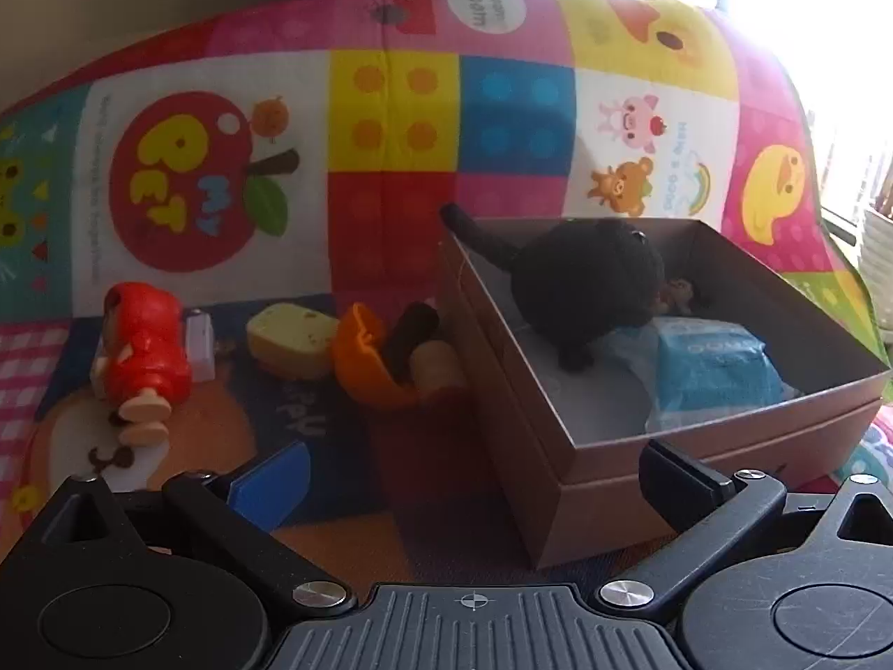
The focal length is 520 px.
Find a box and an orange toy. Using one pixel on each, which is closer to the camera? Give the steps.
Box: pixel (568, 484), depth ≈ 16.5 cm
Orange toy: pixel (363, 377), depth ≈ 25.3 cm
Comparison: 16.5 < 25.3
Closer: box
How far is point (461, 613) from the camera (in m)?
0.058
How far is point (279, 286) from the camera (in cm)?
36.1
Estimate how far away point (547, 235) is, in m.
0.316
